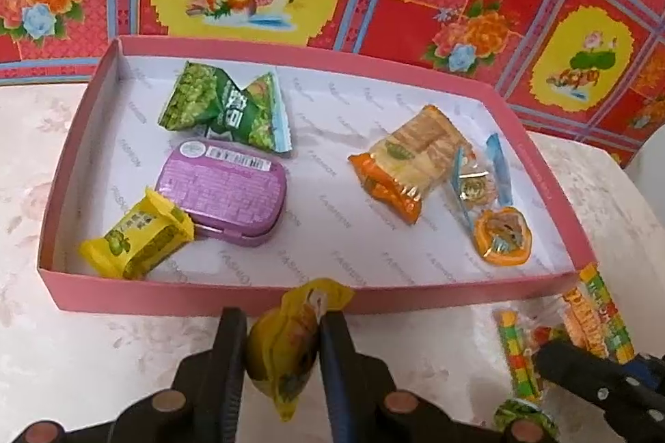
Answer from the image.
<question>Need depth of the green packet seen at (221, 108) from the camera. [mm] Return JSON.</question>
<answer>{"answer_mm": 214}</answer>
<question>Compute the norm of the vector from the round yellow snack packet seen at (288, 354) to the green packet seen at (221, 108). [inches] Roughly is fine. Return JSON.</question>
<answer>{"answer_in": 6}</answer>
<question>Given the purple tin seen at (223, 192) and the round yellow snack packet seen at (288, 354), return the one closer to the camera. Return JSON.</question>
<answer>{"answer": "round yellow snack packet"}</answer>
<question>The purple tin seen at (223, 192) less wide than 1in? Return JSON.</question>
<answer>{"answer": false}</answer>
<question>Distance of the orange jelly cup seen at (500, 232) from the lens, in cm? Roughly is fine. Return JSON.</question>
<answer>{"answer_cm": 21}</answer>
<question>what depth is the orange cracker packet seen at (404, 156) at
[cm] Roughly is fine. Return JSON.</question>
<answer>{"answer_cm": 22}</answer>
